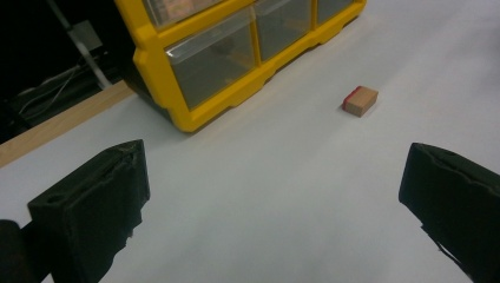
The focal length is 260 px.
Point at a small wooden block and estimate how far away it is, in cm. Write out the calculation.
Location: (360, 100)
Edge pixels: (349, 111), (371, 89)
Apparent size = √((371 − 349)² + (111 − 89)²) = 31 px
Physical size ≈ 3.7 cm
Depth = focal length × physical size / apparent size = 260 × 3.7 / 31 = 31.0 cm
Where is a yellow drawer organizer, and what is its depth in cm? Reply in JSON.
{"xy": [216, 44], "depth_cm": 27.7}
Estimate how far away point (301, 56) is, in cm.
39.5
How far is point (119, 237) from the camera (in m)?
0.071
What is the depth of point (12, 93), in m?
1.536
